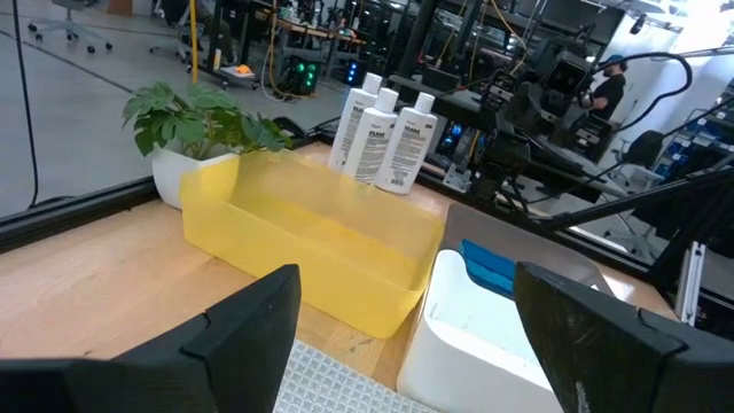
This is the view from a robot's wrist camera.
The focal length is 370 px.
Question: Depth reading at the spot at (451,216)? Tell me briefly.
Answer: Approximately 66.4cm.

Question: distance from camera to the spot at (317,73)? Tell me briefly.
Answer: It's roughly 422.1cm from the lens.

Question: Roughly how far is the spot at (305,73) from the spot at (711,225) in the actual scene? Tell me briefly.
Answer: About 410.5cm apart.

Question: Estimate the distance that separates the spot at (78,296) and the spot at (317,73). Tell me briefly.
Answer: The distance is about 427.8cm.

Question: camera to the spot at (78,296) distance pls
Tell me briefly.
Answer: Roughly 27.7cm.

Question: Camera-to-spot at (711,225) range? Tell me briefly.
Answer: Estimated at 63.6cm.

